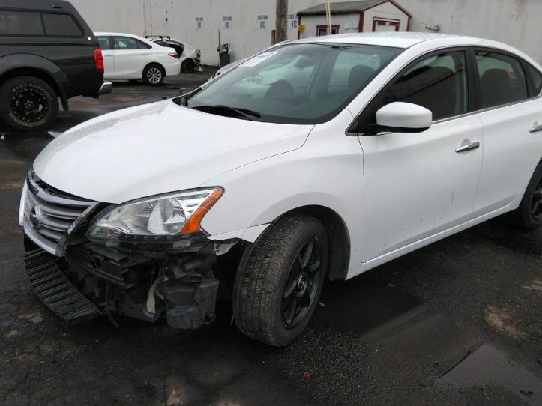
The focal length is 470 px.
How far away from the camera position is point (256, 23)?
21.1 meters

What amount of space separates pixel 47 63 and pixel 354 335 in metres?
6.76

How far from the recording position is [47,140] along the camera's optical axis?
7.11 metres

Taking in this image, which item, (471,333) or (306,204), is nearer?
(306,204)

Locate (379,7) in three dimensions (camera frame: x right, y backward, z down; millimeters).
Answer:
(3274, -14064, -5875)

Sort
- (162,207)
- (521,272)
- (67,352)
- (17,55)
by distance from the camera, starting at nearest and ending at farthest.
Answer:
(162,207) < (67,352) < (521,272) < (17,55)

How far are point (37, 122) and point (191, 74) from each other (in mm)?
13228

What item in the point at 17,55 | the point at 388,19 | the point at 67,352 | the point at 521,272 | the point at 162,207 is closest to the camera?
the point at 162,207

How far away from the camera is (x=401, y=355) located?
2533 millimetres

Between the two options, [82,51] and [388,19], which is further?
[388,19]

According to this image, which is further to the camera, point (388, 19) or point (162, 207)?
point (388, 19)

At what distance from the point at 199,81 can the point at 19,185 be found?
13067 mm

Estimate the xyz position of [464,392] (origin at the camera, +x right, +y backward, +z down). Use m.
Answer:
(0.96, -2.28, 0.94)

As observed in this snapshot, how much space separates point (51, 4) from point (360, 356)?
7606mm

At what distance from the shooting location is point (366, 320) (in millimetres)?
2833

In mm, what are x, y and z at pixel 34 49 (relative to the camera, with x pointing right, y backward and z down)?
(-3638, -7301, -2373)

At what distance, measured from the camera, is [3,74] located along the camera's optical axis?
23.1 feet

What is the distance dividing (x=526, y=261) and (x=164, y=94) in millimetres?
11094

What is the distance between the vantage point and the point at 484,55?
351 cm

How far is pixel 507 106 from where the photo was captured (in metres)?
3.59

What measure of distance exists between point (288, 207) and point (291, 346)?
0.83 m

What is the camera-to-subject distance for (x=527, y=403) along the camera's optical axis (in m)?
2.23

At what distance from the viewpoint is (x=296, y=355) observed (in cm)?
250
